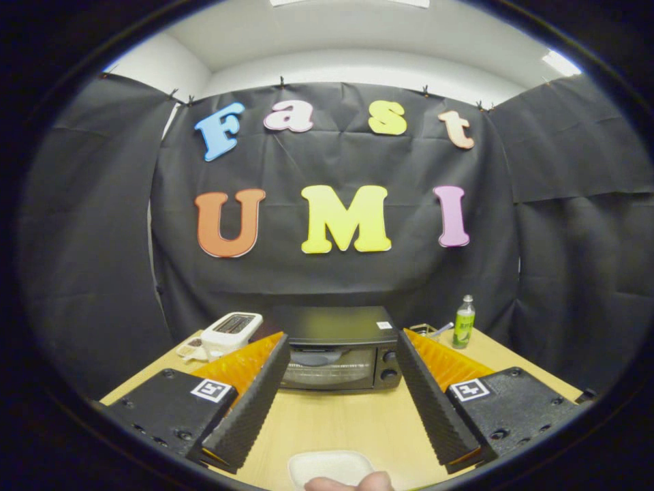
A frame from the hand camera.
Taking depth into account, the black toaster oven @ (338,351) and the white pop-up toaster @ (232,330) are 0.285 m apart.
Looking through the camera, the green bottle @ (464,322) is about 0.529 m away.
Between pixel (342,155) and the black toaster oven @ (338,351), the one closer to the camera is the black toaster oven @ (338,351).
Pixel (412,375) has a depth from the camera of 0.095 m.
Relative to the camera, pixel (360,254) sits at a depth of 0.825 m.
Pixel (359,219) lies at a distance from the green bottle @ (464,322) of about 0.567 m.
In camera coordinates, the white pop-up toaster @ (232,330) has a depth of 0.492 m.
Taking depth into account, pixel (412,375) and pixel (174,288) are 1.028 m apart.
